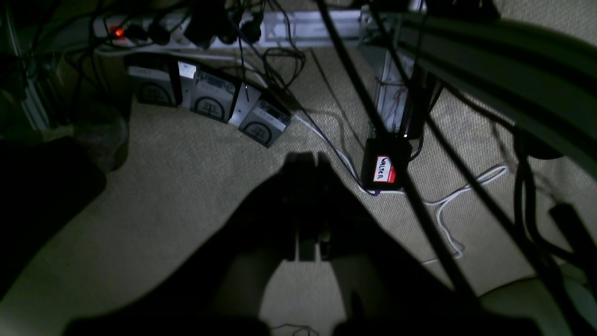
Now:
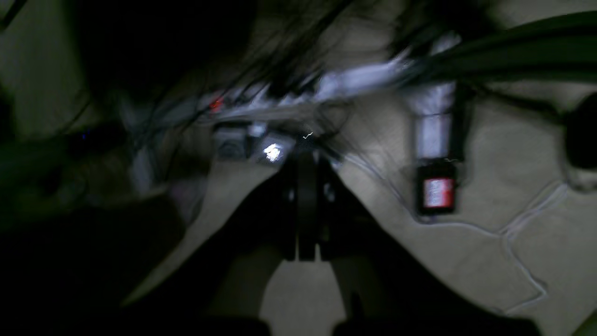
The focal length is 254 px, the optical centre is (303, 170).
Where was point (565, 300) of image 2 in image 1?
[474, 258]
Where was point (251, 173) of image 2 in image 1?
[185, 120]
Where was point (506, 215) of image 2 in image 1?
[446, 188]
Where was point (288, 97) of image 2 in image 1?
[224, 33]
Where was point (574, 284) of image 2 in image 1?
[485, 247]
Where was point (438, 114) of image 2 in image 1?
[401, 85]
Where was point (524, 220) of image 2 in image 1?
[461, 193]
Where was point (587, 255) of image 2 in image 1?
[504, 226]
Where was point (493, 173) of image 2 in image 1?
[444, 148]
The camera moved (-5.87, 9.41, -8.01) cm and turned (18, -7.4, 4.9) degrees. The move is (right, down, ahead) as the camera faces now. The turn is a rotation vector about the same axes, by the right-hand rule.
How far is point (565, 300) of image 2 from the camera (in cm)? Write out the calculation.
Match in image 1: (474, 258)
Lens distortion: too large to triangulate
Depth: about 71.5 cm
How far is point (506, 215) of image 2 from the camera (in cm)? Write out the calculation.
Match in image 1: (446, 188)
Lens distortion: small
Without the rotation = (446, 188) rotated by (-18, 7.4, -4.9) degrees = (511, 262)
Disparity in y = 262 - 215 = 47 px
Pixels from centre = 262 - 170 = 92 px
Depth = (focal length * move down - pixels from centre * move ahead) / disparity = (254 * 9.41 - 92 * (-8.01)) / 47 = (2390.14 - (-736.92)) / 47 = 3127.06 / 47 = 66.5 cm
